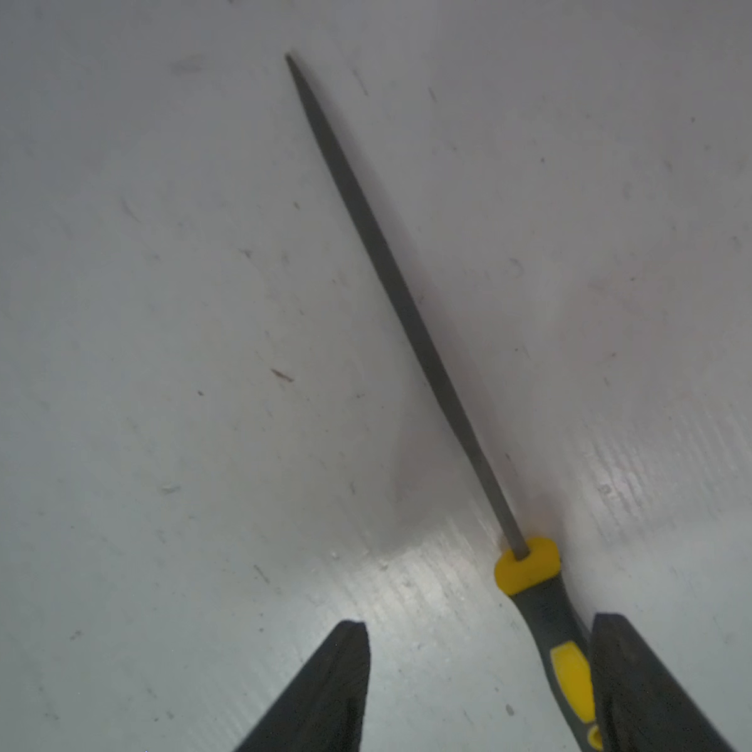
| jaws-to-pointed file near [407, 311] translation | left by 7 millimeters, up by 58 millimeters and forward by 32 millimeters |
